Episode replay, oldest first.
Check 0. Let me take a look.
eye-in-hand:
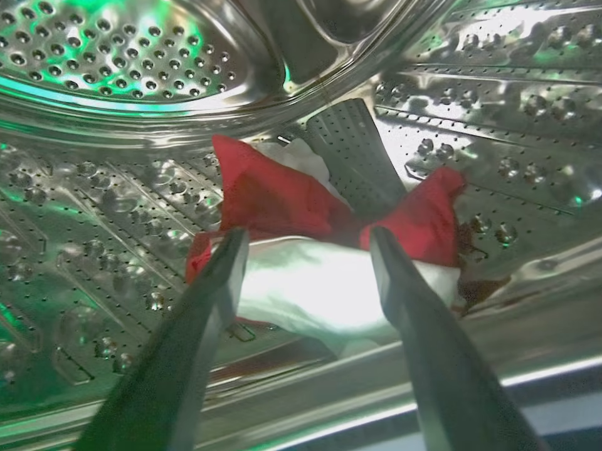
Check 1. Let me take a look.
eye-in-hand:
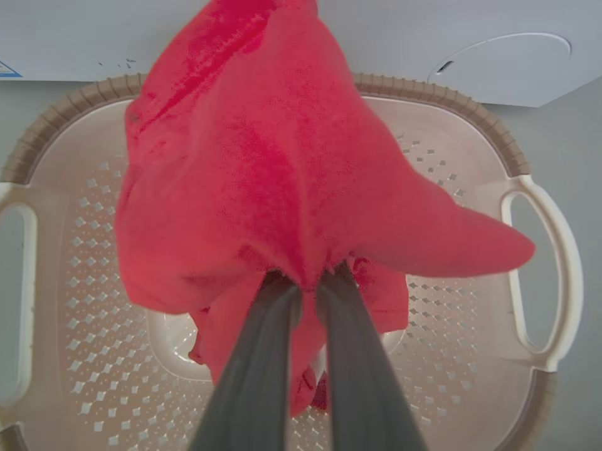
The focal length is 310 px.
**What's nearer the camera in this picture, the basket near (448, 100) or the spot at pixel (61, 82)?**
The basket near (448, 100)

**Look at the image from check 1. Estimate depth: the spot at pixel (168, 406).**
22.8 cm

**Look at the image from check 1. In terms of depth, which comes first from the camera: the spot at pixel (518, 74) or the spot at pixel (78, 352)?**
The spot at pixel (78, 352)

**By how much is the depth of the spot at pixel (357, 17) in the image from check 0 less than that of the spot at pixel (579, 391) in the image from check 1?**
4.6 cm

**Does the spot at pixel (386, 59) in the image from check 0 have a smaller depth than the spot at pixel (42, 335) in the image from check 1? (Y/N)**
N

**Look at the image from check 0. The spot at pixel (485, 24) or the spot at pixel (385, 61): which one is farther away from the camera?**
The spot at pixel (385, 61)

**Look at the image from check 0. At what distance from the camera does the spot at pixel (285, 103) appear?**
33.0 cm

